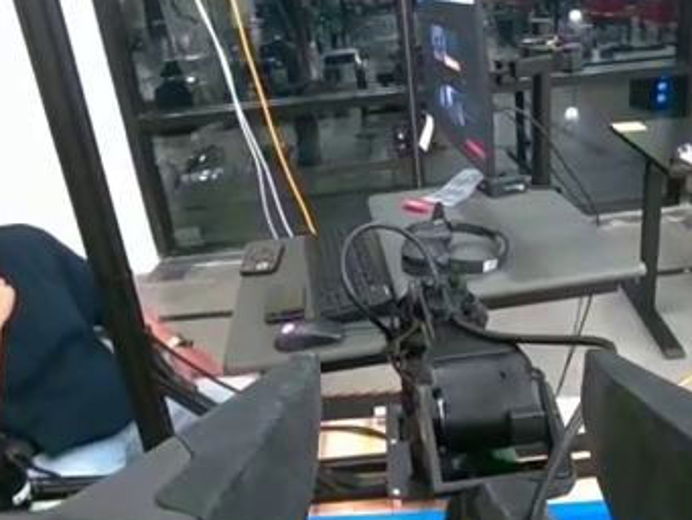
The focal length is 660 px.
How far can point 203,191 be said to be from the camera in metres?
4.082

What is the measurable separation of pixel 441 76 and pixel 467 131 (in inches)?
6.96

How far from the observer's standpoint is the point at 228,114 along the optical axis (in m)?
3.914

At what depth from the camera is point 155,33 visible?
12.495ft

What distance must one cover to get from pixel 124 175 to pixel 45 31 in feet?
10.821

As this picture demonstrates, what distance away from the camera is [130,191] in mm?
3892

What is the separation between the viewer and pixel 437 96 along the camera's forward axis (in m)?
1.415

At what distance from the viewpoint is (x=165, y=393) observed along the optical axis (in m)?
0.870

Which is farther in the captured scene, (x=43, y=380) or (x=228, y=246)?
(x=228, y=246)

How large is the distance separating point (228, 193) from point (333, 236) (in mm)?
2531

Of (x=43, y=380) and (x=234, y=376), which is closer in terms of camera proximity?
(x=234, y=376)

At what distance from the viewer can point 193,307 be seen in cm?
347.7

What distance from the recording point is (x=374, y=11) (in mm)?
3677

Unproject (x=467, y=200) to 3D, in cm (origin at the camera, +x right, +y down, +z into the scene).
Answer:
(30.1, -14.7, 159.6)

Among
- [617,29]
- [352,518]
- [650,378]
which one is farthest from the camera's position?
[617,29]

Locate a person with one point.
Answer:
(3, 346)

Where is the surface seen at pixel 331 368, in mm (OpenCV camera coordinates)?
(-23, 192, 1172)

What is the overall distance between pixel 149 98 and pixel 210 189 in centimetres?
62.6
